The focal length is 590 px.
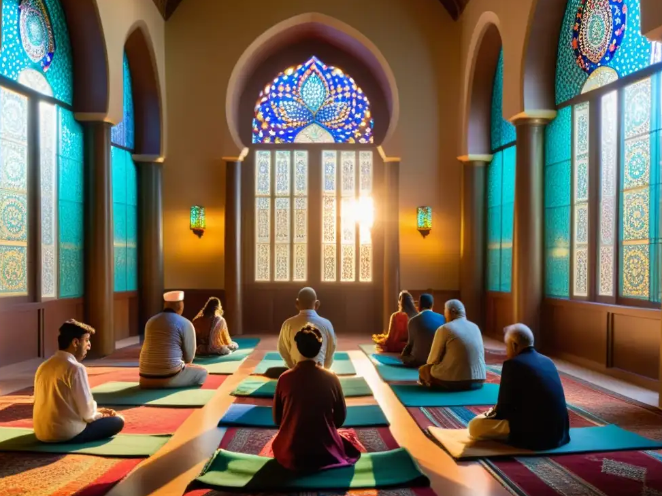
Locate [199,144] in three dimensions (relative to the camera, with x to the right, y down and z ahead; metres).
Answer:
(-2.12, -1.67, 9.46)

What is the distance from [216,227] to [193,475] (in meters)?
6.53

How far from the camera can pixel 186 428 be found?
13.6ft

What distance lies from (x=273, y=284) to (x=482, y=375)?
5.07m

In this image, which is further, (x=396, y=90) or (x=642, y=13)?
(x=396, y=90)

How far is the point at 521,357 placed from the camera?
138 inches

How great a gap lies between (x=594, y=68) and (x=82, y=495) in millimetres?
6222

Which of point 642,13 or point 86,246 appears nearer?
point 642,13

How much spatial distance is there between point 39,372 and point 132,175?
6.04m

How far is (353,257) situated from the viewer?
976cm

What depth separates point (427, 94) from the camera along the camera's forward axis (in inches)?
371

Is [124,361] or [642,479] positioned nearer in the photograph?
[642,479]

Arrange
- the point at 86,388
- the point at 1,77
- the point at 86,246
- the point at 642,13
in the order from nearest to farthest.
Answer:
the point at 86,388, the point at 642,13, the point at 1,77, the point at 86,246

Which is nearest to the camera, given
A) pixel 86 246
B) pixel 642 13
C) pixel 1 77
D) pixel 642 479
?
pixel 642 479

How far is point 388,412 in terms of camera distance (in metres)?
4.63

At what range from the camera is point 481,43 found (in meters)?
8.57

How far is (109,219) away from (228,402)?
11.7ft

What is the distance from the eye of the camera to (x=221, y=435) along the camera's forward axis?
13.2 ft

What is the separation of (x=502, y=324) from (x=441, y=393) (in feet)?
12.1

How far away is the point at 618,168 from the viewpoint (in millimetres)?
5912

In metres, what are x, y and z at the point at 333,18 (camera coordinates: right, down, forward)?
(0.04, -3.61, 9.25)

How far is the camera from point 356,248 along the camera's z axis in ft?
32.0

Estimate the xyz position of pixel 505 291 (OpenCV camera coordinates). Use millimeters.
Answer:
(2504, 621, 8430)
